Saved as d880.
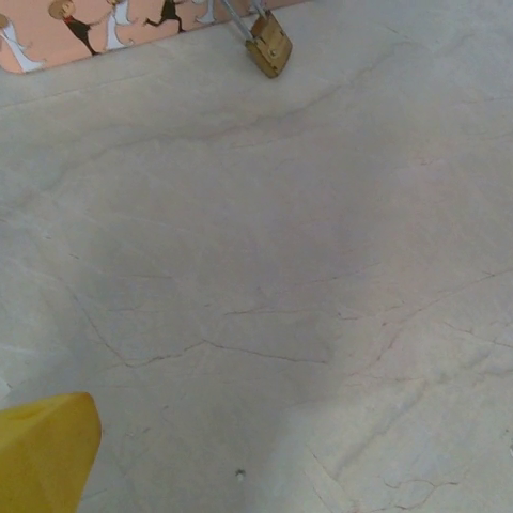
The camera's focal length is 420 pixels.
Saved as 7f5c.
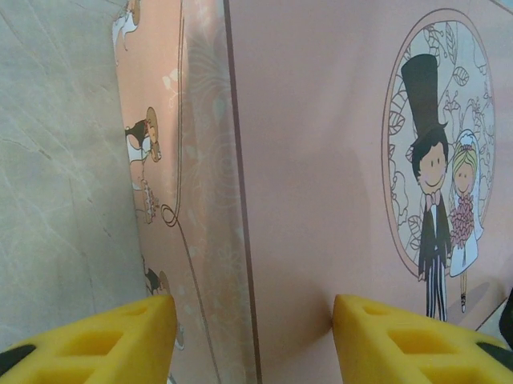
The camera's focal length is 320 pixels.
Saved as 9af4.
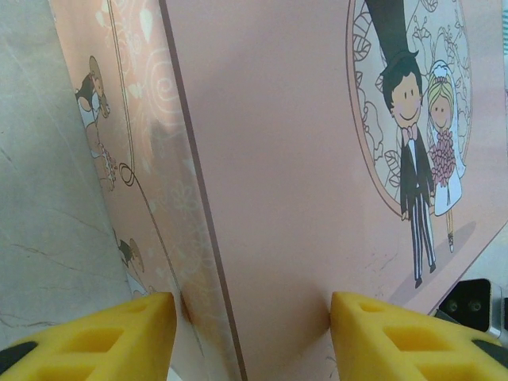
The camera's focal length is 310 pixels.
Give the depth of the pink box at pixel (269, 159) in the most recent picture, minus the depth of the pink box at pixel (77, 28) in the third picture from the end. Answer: -14.3 cm
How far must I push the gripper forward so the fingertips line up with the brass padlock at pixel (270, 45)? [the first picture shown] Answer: 21.4 cm
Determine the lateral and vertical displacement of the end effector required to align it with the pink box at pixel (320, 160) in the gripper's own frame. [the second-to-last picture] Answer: 2.0 cm right; 4.0 cm up
